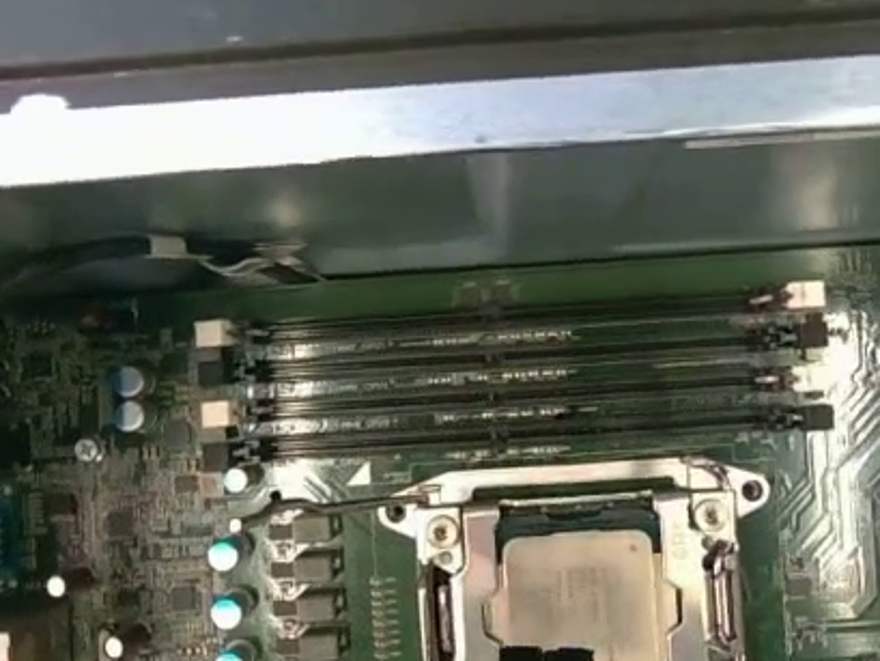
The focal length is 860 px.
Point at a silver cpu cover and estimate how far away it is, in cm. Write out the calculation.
Position in the image: (605, 556)
Opposite edges: (419, 616), (740, 597)
Apparent size = sqrt((740 - 419)**2 + (616 - 597)**2) = 322 px
Real size ~ 8.2 cm
Depth = focal length * real size / apparent size = 860 * 8.2 / 322 = 21.9 cm
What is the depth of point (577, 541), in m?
0.217
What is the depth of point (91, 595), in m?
0.227
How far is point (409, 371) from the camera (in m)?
0.226
